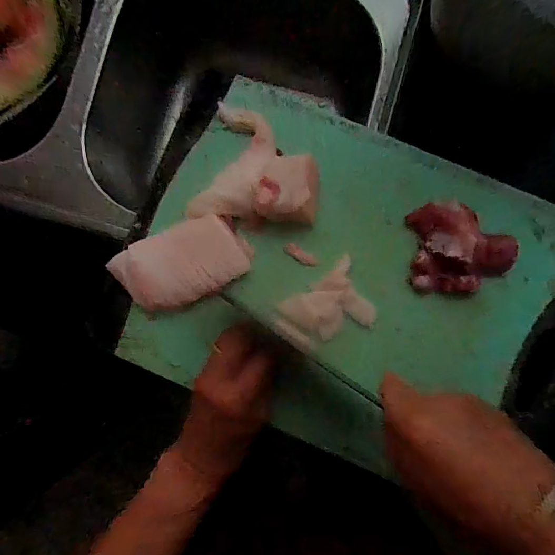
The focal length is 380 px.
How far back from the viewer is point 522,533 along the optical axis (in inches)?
7.99

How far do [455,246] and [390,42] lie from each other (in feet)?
0.801

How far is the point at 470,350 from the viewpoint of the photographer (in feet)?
1.190

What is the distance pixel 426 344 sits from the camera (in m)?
0.367

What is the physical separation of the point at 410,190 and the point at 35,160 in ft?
1.324

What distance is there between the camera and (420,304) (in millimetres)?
368

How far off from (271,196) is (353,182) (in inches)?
3.47

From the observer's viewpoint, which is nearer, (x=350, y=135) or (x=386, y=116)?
(x=350, y=135)

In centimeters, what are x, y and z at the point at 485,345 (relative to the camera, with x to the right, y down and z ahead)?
(19.6, 6.4, 36.1)

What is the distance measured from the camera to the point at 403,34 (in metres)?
0.411

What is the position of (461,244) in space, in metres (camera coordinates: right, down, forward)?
(0.160, -0.029, 0.332)

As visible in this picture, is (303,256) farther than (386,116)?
No

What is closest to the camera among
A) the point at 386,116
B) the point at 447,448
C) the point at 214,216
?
the point at 447,448

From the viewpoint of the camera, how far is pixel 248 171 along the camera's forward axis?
1.174 ft

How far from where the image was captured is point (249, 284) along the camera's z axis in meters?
0.365

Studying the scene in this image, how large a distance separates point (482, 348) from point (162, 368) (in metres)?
0.304

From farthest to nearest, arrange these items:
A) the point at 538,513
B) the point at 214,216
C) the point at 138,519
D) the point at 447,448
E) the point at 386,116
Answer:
the point at 386,116, the point at 214,216, the point at 138,519, the point at 447,448, the point at 538,513

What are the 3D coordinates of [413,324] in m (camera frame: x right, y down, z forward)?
(0.131, 0.045, 0.369)

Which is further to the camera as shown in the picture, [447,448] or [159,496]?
[159,496]

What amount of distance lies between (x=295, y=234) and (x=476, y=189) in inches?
6.88

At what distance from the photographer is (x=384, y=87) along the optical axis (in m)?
0.416

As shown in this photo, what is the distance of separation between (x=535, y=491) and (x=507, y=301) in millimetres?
192

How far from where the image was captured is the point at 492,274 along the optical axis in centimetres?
35.5
